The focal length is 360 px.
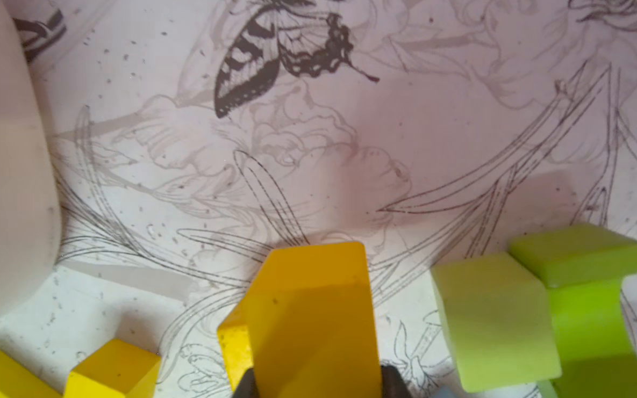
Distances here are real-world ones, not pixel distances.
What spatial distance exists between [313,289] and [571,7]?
13.0 centimetres

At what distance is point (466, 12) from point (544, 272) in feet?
0.290

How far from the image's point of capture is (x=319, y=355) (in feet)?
0.289

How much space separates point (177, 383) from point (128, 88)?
0.123 meters

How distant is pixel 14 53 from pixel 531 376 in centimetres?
21.9

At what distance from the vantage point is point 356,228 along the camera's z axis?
0.147 metres

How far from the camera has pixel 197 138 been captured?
15.2cm

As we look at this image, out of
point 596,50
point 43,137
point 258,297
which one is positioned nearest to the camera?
point 258,297

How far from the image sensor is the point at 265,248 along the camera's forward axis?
0.154 metres

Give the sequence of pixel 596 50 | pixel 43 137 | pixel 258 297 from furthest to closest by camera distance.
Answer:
pixel 43 137 > pixel 596 50 > pixel 258 297

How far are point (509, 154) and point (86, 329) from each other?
19.6cm

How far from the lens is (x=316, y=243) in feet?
0.493

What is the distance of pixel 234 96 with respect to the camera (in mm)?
147

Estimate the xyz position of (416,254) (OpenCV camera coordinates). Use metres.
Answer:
(0.039, 0.020, 0.145)

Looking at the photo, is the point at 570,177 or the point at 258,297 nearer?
the point at 258,297

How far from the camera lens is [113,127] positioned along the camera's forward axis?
156mm

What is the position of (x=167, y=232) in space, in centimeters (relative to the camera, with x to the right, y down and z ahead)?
(-6.6, 1.3, 15.9)

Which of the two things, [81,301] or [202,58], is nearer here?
[202,58]

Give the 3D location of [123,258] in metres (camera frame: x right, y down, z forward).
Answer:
(-0.087, 0.024, 0.163)

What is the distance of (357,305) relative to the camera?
0.280ft

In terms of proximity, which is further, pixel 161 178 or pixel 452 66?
pixel 161 178

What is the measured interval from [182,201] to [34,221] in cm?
5.5

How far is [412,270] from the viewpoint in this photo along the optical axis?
14.6 cm
